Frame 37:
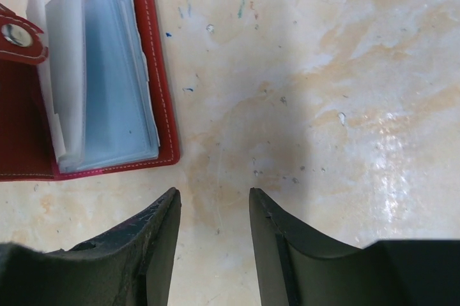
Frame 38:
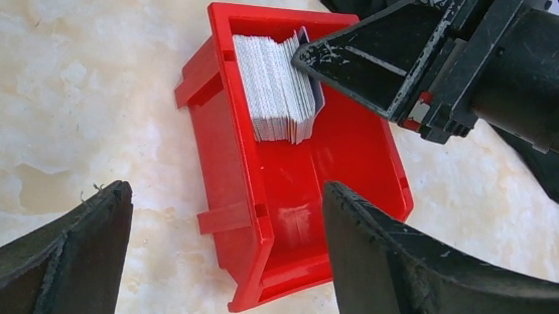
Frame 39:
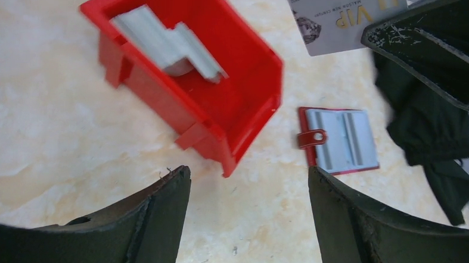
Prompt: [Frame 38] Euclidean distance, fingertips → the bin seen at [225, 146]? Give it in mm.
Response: 117 mm.

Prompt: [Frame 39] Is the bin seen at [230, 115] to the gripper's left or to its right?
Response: Left.

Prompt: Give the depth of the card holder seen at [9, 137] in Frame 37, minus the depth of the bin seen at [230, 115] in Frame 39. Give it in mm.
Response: -194 mm.

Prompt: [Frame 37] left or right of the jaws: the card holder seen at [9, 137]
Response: Left.

